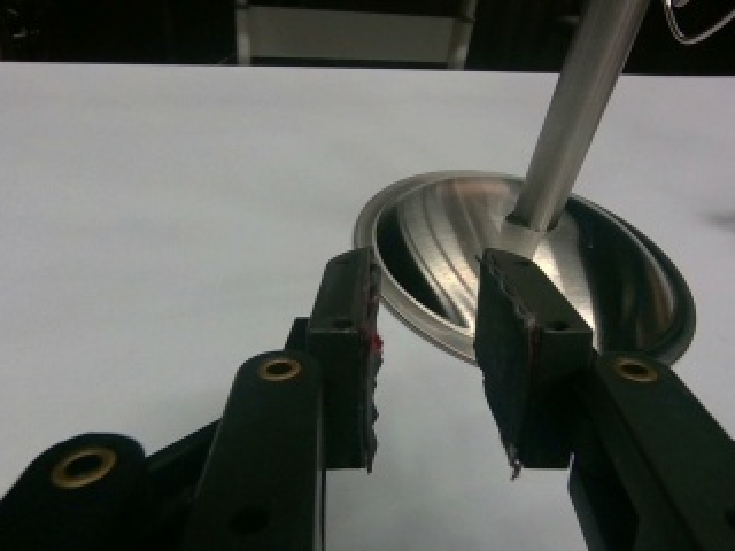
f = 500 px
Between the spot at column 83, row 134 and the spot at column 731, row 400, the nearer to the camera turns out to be the spot at column 731, row 400.
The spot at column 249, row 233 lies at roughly 208 mm from the camera.
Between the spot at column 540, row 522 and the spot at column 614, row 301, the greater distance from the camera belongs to the spot at column 614, row 301.
